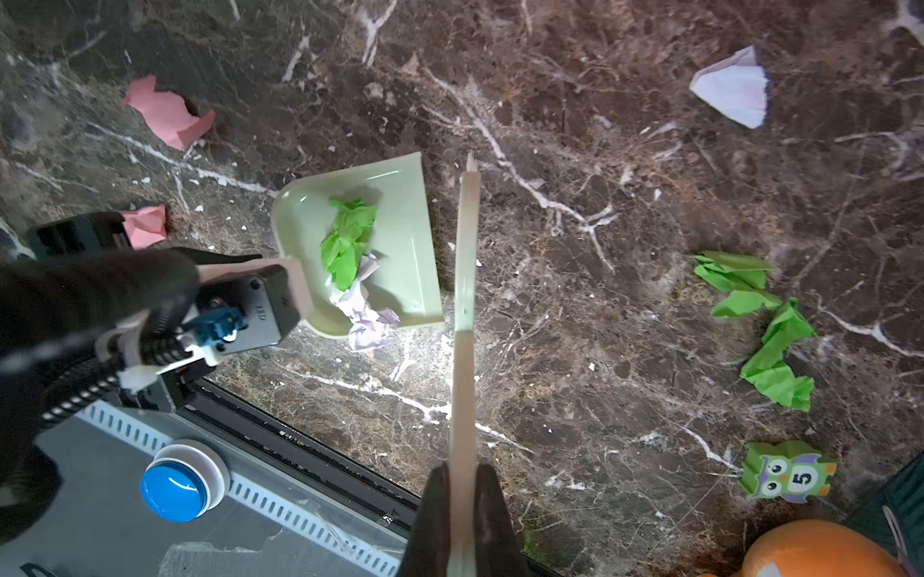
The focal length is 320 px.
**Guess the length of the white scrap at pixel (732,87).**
2.2 in.

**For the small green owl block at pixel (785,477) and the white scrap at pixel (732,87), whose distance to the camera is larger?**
The small green owl block.

